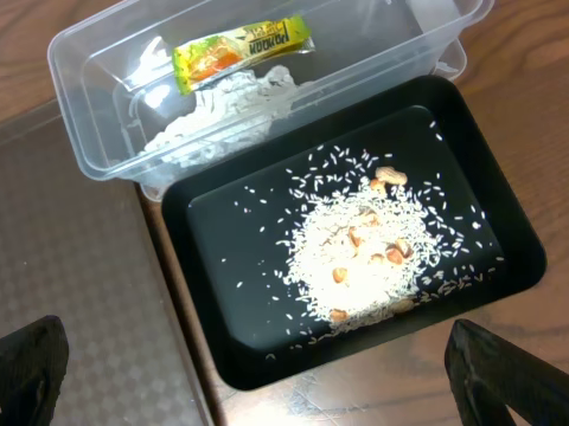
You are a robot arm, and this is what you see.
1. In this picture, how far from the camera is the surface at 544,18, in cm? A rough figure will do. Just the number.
37
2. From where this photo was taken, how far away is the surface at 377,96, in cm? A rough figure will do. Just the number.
34
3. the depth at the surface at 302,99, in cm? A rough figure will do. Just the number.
29
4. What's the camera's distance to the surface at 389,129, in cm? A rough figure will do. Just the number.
37
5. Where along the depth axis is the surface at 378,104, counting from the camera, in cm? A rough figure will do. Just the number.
35
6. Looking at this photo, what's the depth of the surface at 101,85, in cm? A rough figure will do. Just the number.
33
